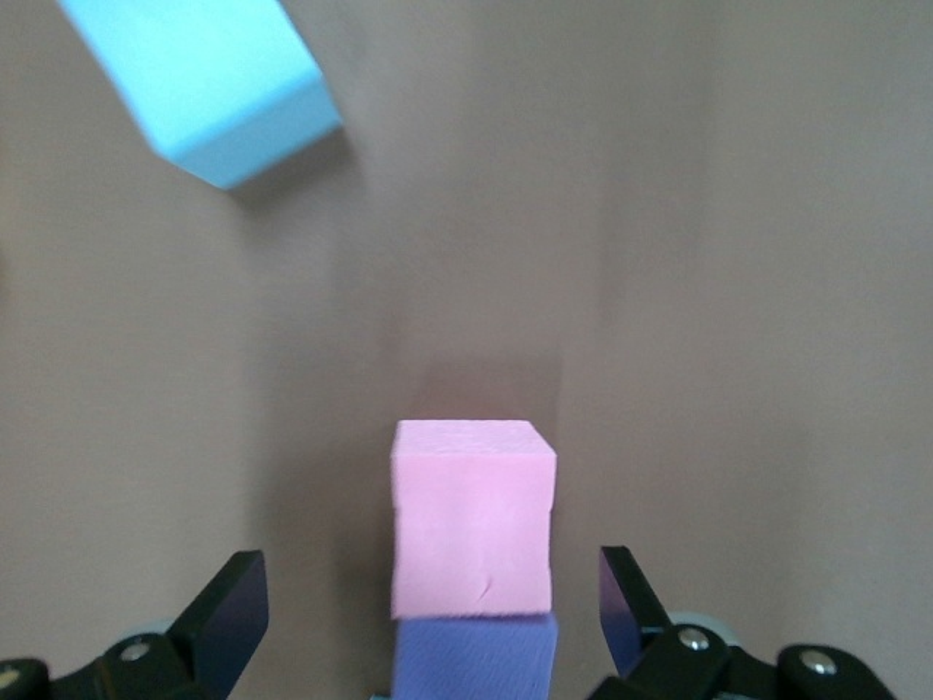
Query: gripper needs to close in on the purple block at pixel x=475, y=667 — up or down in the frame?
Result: down
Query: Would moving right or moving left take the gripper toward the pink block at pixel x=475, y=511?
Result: right
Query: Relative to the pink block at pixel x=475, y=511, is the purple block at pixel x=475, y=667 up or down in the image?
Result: down
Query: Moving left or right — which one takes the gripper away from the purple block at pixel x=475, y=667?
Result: left
